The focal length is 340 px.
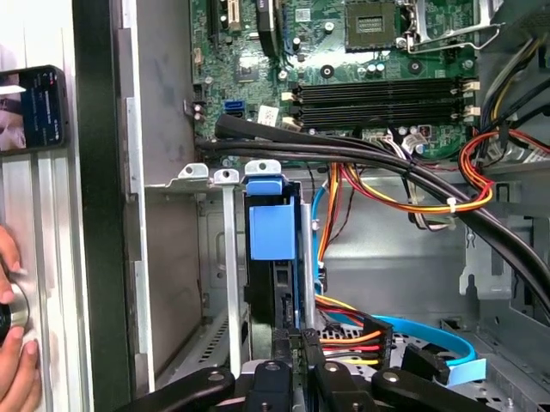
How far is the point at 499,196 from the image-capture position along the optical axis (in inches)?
10.22

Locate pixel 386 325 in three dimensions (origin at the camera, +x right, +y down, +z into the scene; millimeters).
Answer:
(57, 59, 172)

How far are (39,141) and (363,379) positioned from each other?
0.36 m

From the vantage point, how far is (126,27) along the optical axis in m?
0.15

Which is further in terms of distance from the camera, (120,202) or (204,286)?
(204,286)

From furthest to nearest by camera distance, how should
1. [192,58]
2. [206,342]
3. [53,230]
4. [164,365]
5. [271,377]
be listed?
[53,230]
[192,58]
[206,342]
[164,365]
[271,377]

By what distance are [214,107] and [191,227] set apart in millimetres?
109

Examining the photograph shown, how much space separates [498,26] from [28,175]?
17.46 inches

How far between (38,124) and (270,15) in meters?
0.25

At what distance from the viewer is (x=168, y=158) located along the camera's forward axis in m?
0.25

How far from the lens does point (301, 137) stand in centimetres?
23.2

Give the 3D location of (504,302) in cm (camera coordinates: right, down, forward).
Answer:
(17.6, 7.1, 25.9)

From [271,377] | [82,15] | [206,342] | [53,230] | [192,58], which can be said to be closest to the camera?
[271,377]

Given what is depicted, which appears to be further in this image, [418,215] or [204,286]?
[204,286]

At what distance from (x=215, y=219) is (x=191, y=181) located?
152mm

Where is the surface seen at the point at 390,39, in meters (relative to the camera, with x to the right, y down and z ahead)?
(0.099, -0.146, 0.289)

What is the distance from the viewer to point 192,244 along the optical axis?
1.004 ft

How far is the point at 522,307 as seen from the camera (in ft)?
0.97

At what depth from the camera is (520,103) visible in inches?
10.60

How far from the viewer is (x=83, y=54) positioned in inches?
5.97

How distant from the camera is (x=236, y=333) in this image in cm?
17.1

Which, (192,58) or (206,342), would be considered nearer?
(206,342)

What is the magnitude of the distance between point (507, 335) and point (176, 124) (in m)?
0.30
